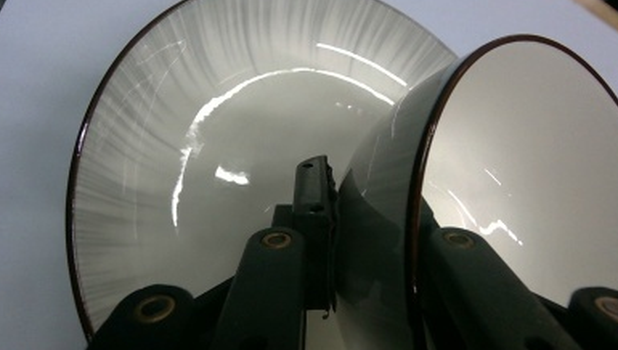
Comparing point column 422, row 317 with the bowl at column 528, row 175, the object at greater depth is the bowl at column 528, row 175.
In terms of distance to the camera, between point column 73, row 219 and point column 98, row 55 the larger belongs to point column 98, row 55.
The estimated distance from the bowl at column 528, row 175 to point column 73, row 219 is 18 centimetres.
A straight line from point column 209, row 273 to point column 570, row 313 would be 9 centimetres long.
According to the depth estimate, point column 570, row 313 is 6 centimetres from the camera.
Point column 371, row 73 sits 16 centimetres from the camera.
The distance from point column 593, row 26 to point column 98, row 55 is 45 centimetres.
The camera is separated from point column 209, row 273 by 11 centimetres.
